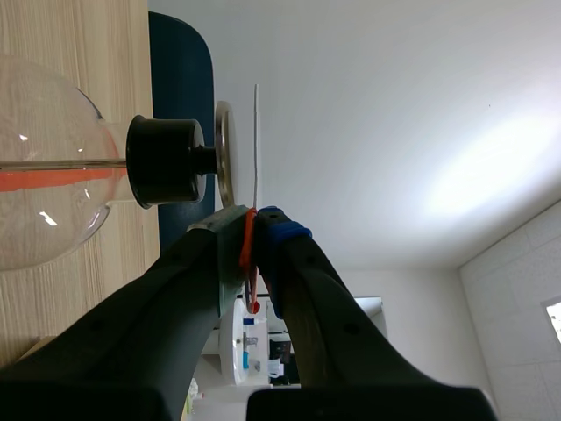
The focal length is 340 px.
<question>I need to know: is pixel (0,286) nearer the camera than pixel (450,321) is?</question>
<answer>yes</answer>
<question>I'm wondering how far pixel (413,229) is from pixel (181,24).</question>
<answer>1.89 m</answer>
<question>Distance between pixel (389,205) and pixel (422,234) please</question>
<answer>0.49 m</answer>
